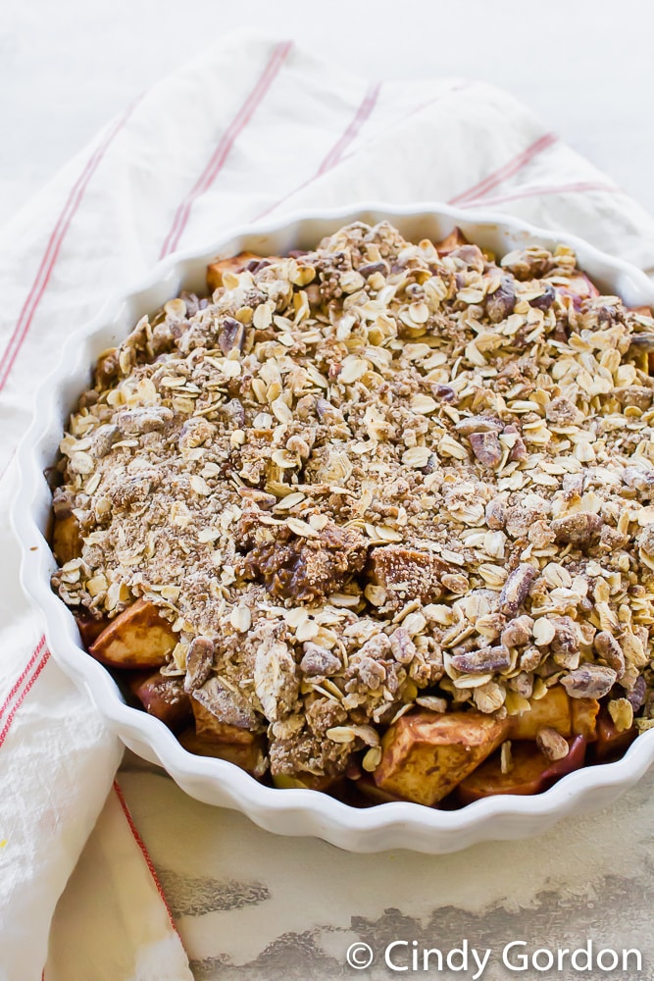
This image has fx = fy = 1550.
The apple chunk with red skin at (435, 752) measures 2.3 centimeters across.
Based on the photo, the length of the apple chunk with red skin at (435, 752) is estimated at 4.0 centimeters.
